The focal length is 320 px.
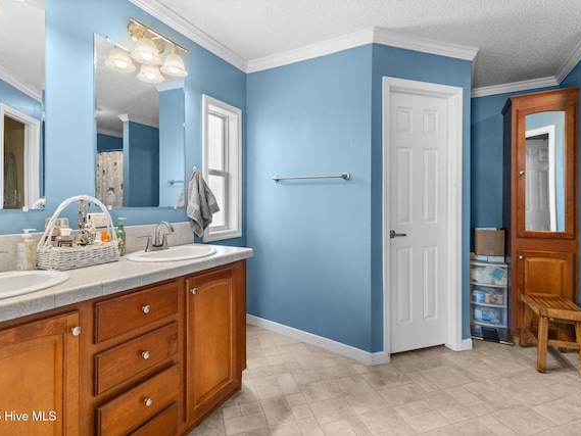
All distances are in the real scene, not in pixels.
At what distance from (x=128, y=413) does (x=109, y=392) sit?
0.42ft

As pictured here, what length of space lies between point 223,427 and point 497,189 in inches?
131

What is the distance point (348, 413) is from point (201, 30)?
8.96ft

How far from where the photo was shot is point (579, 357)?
236 centimetres

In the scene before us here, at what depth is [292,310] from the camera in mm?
2766

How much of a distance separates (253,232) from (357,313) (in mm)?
1183

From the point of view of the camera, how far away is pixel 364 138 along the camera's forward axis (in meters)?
2.34

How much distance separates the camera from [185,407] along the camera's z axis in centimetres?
151

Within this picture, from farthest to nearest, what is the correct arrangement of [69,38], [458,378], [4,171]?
[458,378]
[69,38]
[4,171]

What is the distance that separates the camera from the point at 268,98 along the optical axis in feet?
9.30

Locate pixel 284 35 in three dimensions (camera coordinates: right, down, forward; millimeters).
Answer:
(-47, -1396, 2412)

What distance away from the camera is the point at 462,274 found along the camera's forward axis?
101 inches

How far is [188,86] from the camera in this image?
2.32m

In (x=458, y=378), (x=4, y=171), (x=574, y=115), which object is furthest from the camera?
(x=574, y=115)

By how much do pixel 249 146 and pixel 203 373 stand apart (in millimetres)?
1975

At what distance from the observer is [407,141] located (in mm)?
2459

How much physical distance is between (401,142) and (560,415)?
192cm

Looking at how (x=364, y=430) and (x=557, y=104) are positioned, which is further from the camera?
(x=557, y=104)

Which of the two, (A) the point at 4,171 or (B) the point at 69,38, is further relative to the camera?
(B) the point at 69,38

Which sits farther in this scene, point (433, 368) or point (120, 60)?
point (433, 368)

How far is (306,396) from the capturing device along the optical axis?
193 cm

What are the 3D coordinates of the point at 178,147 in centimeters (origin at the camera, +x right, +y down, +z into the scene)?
(-79, -50, 222)

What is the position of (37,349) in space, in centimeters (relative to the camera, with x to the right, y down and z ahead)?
(-78, 40, 97)
